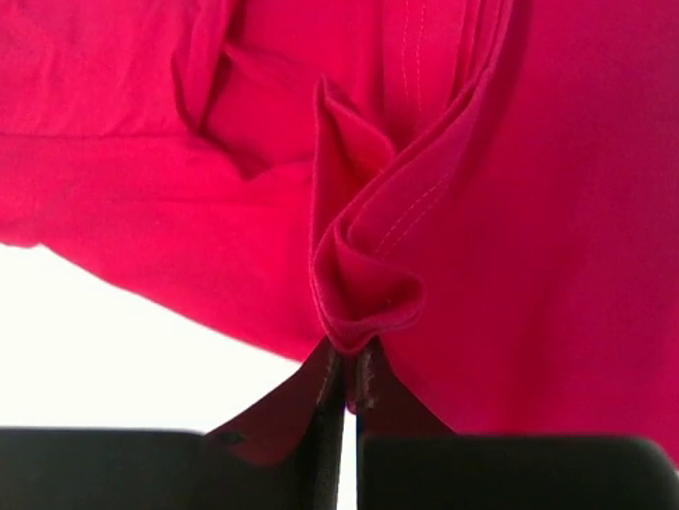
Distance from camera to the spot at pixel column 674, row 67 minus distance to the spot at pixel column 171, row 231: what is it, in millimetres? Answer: -81 millimeters.
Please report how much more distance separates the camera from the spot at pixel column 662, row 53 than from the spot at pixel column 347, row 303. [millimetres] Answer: 39 millimeters.
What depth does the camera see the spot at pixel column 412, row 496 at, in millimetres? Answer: 31 millimeters.
